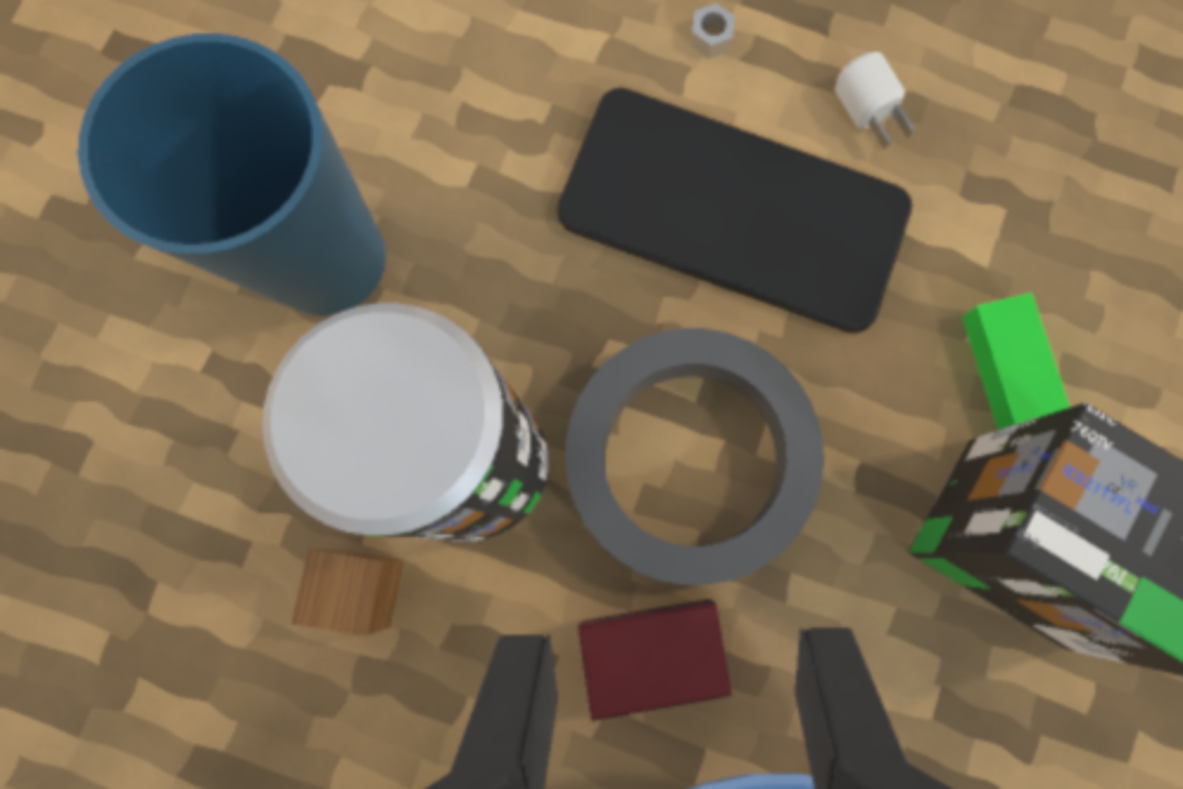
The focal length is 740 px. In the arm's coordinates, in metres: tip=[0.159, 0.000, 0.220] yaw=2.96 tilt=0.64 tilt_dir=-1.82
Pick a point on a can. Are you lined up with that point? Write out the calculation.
Can: at (402, 428)
Spot straight below the gripper: (653, 602)
Error right in the picture ≈ -0.070 m
Error up in the picture ≈ 0.057 m
Picture right, in the arm's axes = (cos(yaw), sin(yaw)) = (cos(2.96), sin(2.96)) = (-0.984, 0.181)
Picture up, in the arm's axes = (-sin(yaw), cos(yaw)) = (-0.181, -0.984)
Move = error right × picture right + error up × picture up = -0.070 × (-0.984, 0.181) + 0.057 × (-0.181, -0.984) = (0.059, -0.069) m
New position = tip + move = (0.159, 0.000) + (0.059, -0.069) = (0.218, -0.069) m
Distance to move = √(0.059² + (-0.069)²) = 0.091 m
Lined up (within 0.02 m)? 0.091 ≥ 0.02, so no
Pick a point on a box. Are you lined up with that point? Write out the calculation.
Box: at (1105, 543)
Spot straight below the gripper: (653, 602)
Error right in the picture ≈ 0.145 m
Error up in the picture ≈ 0.022 m
Picture right, in the arm's axes = (cos(yaw), sin(yaw)) = (cos(2.96), sin(2.96)) = (-0.984, 0.181)
Picture up, in the arm's axes = (-sin(yaw), cos(yaw)) = (-0.181, -0.984)
Move = error right × picture right + error up × picture up = 0.145 × (-0.984, 0.181) + 0.022 × (-0.181, -0.984) = (-0.147, 0.005) m
New position = tip + move = (0.159, 0.000) + (-0.147, 0.005) = (0.012, 0.005) m
Distance to move = √((-0.147)² + 0.005²) = 0.147 m
Lined up (within 0.02 m)? 0.147 ≥ 0.02, so no
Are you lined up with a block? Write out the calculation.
Block: at (654, 659)
Spot straight below the gripper: (653, 602)
Error right in the picture ≈ -0.001 m
Error up in the picture ≈ -0.019 m
Picture right, in the arm's axes = (cos(yaw), sin(yaw)) = (cos(2.96), sin(2.96)) = (-0.984, 0.181)
Picture up, in the arm's axes = (-sin(yaw), cos(yaw)) = (-0.181, -0.984)
Move = error right × picture right + error up × picture up = -0.001 × (-0.984, 0.181) + (-0.019) × (-0.181, -0.984) = (0.004, 0.019) m
New position = tip + move = (0.159, 0.000) + (0.004, 0.019) = (0.163, 0.019) m
Distance to move = √(0.004² + 0.019²) = 0.019 m
Lined up (within 0.02 m)? 0.019 < 0.02, so yes
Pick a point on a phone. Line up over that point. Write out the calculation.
Phone: at (735, 210)
Spot straight below the gripper: (653, 602)
Error right in the picture ≈ 0.041 m
Error up in the picture ≈ 0.175 m
Picture right, in the arm's axes = (cos(yaw), sin(yaw)) = (cos(2.96), sin(2.96)) = (-0.984, 0.181)
Picture up, in the arm's axes = (-sin(yaw), cos(yaw)) = (-0.181, -0.984)
Move = error right × picture right + error up × picture up = 0.041 × (-0.984, 0.181) + 0.175 × (-0.181, -0.984) = (-0.072, -0.165) m
New position = tip + move = (0.159, 0.000) + (-0.072, -0.165) = (0.087, -0.165) m
Distance to move = √((-0.072)² + (-0.165)²) = 0.180 m
Lined up to begin with (within 0.02 m)? 0.180 ≥ 0.02, so no
